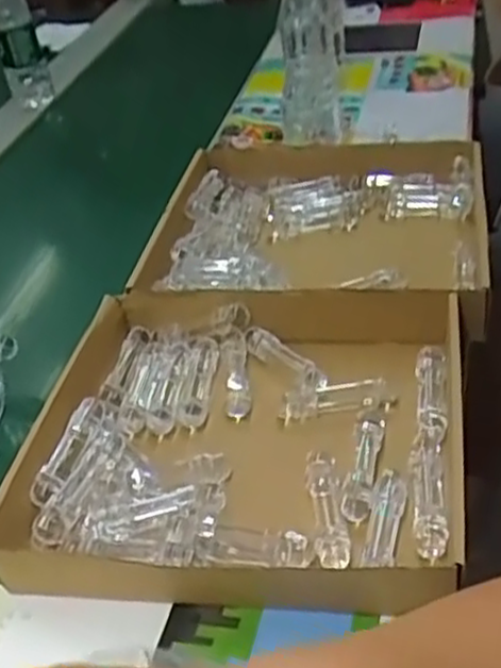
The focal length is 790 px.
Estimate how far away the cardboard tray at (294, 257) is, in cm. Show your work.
Endpoints: (160, 217), (488, 220)
Real size ≈ 34.1 cm
Size in the image = sqrt((488 - 160)^2 + (220 - 217)^2) = 328 px
Depth = focal length * real size / size in the image = 790 * 34.1 / 328 = 82.1 cm
